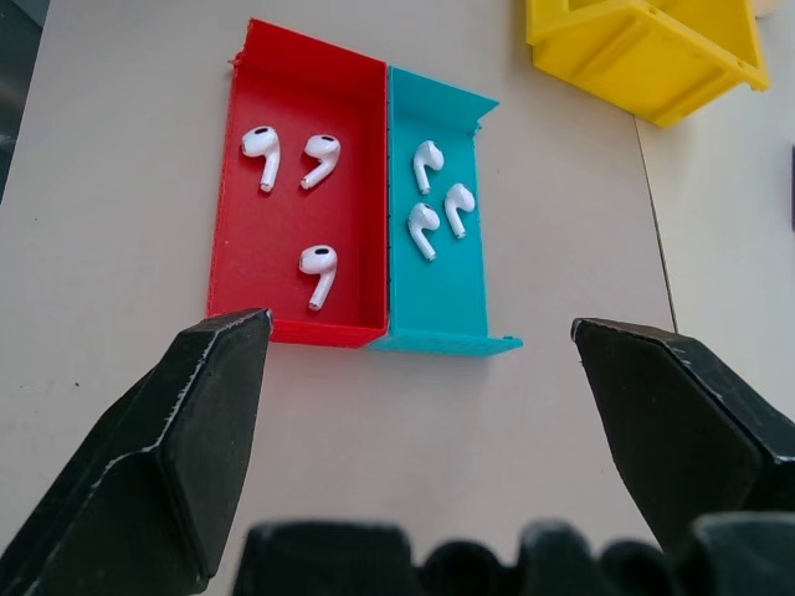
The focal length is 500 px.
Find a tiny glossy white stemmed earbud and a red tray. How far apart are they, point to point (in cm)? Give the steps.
Tiny glossy white stemmed earbud: at (324, 148), depth ≈ 24.8 cm
Red tray: at (302, 86), depth ≈ 26.5 cm
Difference in the image plane ≈ 4.1 cm
Depth difference = 26.5 - 24.8 = 1.7 cm
Straight-line distance = √(difference in the image plane² + depth difference²) = √(4.1² + 1.7²) = 4.4 cm
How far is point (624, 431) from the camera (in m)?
0.086
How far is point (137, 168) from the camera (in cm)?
22.1
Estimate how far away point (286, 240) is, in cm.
23.7
